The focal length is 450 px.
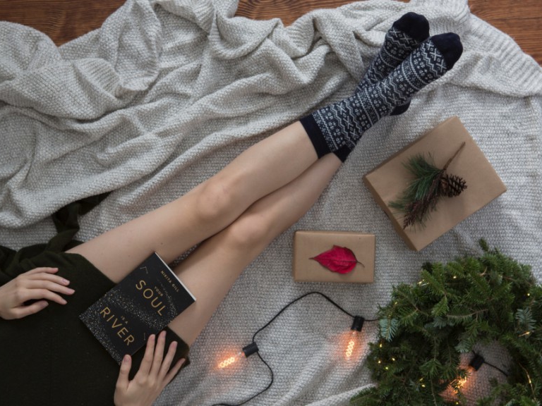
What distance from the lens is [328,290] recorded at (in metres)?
1.21

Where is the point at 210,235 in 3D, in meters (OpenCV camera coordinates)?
(-0.14, 0.08, 1.08)

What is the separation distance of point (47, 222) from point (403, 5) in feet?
3.57

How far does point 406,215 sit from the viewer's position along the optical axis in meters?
1.09

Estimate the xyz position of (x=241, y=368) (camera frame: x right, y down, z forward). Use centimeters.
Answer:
(-8, 43, 119)

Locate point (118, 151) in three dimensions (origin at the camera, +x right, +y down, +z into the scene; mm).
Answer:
(-384, -129, 1147)

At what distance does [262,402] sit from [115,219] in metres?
0.60

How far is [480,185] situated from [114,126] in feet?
3.00

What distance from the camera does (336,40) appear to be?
1159 mm

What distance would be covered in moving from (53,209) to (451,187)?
0.97 m

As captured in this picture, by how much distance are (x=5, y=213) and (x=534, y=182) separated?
4.41 feet

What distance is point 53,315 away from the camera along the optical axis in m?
0.95

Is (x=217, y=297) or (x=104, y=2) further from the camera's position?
(x=104, y=2)

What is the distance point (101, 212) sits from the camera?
1163 mm

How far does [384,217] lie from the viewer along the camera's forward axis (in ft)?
3.97

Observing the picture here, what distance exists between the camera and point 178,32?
1205 millimetres

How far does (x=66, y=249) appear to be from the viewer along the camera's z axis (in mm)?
1135

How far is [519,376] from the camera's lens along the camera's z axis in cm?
101

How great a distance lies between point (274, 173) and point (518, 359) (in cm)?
69
